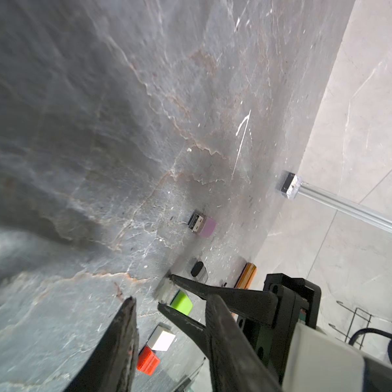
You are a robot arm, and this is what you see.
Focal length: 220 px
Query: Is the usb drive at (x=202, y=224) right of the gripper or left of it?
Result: right
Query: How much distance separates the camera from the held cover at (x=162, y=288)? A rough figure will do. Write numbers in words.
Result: eighteen centimetres
